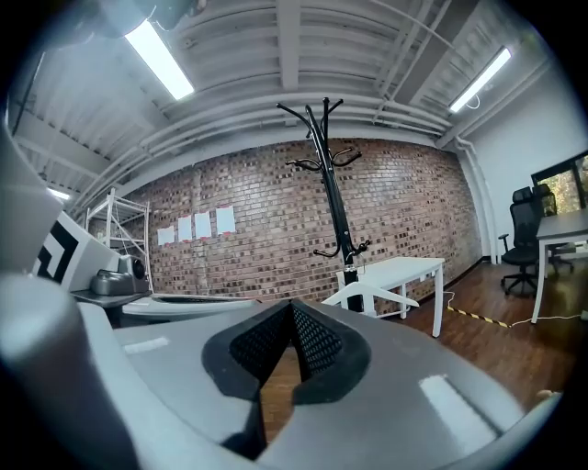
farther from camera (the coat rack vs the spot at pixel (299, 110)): the spot at pixel (299, 110)
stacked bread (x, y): not in frame
